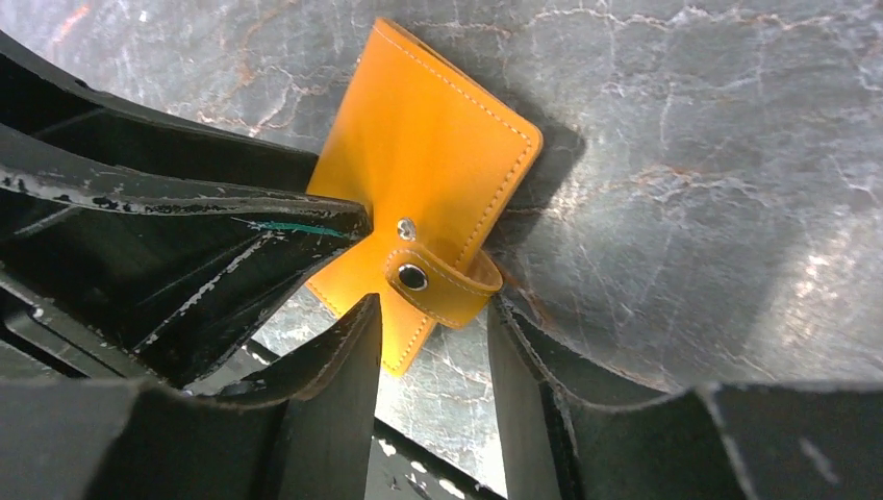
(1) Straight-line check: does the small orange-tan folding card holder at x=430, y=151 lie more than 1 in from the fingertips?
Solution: Yes
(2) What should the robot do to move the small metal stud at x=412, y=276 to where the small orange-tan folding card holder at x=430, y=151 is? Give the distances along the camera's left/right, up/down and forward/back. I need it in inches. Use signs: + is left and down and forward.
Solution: -0.2, -1.6, +0.3
